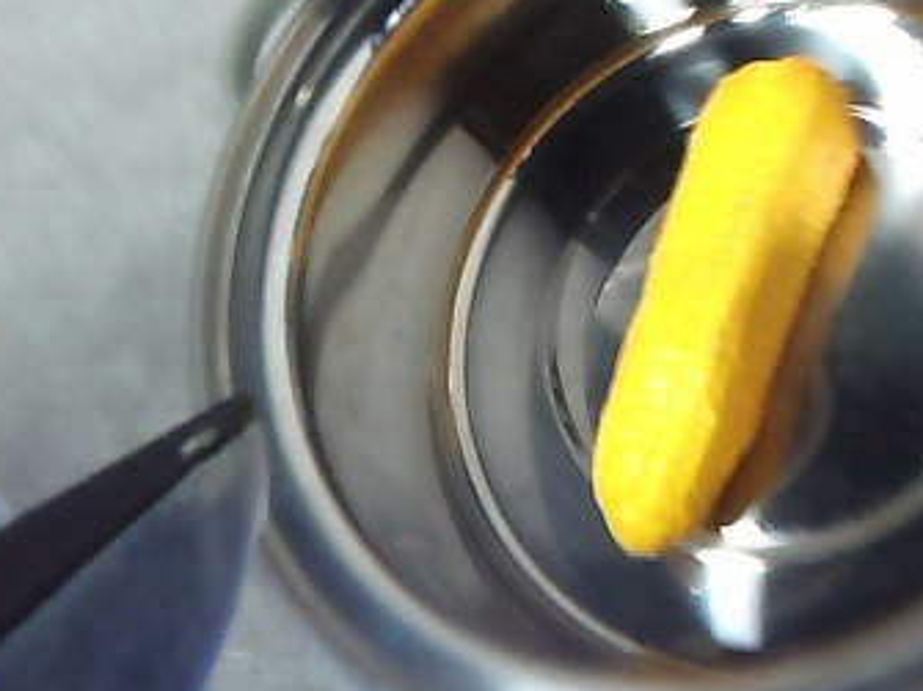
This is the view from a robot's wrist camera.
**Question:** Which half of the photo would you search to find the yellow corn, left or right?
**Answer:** right

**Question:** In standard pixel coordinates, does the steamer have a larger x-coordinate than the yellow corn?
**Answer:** no

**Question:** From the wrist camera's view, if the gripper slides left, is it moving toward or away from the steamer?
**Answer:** toward

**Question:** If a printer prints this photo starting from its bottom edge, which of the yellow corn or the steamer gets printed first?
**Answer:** the yellow corn

